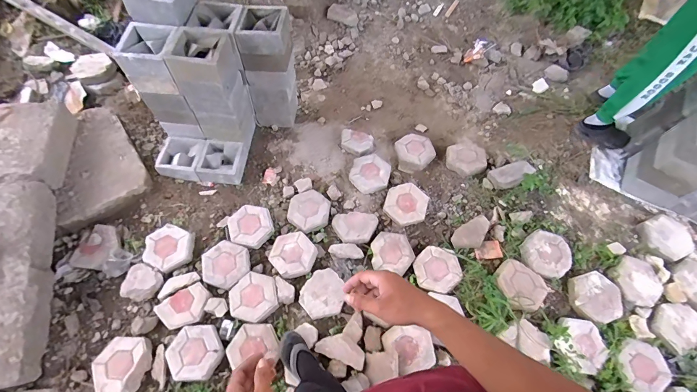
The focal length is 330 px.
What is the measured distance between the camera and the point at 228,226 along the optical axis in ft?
5.225

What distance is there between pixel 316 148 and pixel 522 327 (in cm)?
126.9

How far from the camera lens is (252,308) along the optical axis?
1416mm

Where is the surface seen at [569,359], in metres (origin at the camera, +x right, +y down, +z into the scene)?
(0.860, 0.637, 1.302)

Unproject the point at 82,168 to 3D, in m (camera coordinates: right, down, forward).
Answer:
(-1.279, -0.130, 1.609)

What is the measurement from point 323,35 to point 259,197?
3.916 ft

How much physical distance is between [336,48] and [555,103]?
1334 millimetres

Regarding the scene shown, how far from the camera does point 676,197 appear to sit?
1.627 meters

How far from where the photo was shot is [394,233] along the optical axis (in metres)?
1.572

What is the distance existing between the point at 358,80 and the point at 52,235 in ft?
5.672

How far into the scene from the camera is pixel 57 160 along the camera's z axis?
1.523 m

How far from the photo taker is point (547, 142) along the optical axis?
5.768 ft

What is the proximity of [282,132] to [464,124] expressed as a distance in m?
1.024

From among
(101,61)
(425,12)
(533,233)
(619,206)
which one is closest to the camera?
(533,233)

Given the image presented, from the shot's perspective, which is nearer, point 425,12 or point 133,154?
point 133,154

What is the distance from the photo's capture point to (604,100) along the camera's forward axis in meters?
1.754

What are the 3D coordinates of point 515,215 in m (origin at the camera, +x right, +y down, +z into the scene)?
(0.790, 0.090, 1.576)

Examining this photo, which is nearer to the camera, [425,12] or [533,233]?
[533,233]

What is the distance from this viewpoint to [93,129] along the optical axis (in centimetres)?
171.5

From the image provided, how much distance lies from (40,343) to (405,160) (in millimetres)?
1747

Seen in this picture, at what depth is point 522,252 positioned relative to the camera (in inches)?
58.01

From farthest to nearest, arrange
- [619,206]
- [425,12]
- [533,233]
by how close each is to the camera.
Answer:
[425,12]
[619,206]
[533,233]

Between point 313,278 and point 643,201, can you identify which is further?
point 643,201
